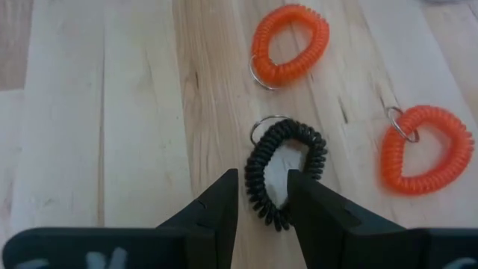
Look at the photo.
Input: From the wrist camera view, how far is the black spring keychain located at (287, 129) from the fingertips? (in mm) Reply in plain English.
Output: The black spring keychain located at (287, 129) is located 33 mm from the end effector's fingertips.
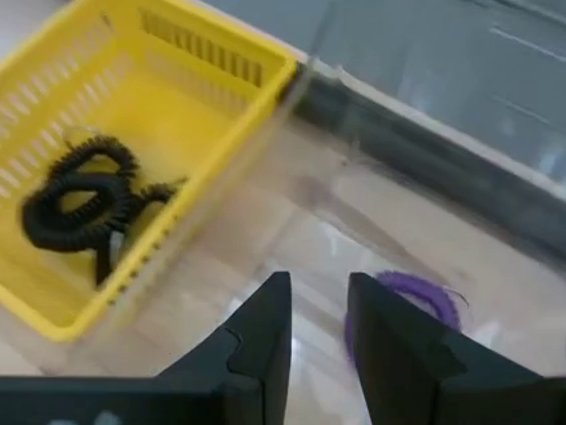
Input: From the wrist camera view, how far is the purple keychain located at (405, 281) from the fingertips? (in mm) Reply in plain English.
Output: The purple keychain located at (405, 281) is located 107 mm from the end effector's fingertips.
